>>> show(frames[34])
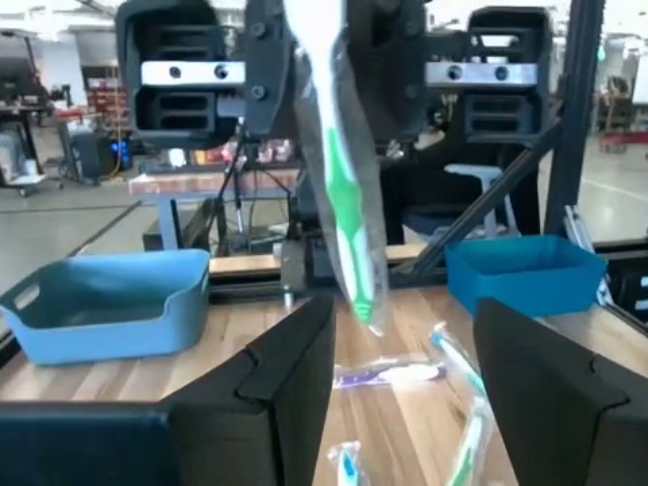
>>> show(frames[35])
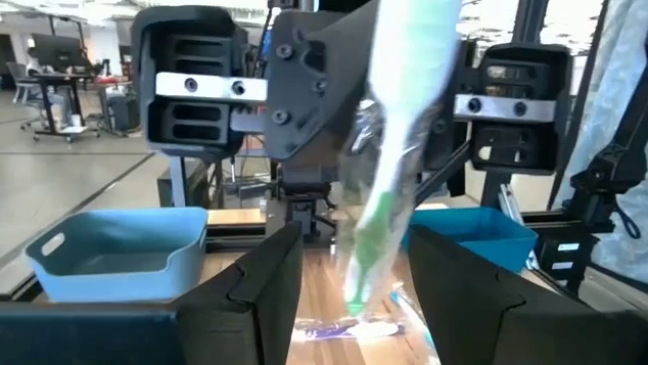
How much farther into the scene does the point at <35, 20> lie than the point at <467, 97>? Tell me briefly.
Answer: About 162.8 inches.
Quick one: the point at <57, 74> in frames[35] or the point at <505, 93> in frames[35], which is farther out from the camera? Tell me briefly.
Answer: The point at <57, 74> in frames[35].
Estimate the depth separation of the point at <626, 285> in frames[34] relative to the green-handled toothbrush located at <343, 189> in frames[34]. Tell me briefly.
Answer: Around 20.0 inches, I think.
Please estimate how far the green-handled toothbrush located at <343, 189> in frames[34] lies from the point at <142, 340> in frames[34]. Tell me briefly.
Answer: Close to 16.6 inches.
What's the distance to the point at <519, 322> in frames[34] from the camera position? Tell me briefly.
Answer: Looks like 3.3 inches.
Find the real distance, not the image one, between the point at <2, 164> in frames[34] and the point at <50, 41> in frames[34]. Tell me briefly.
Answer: I'd say 56.6 inches.
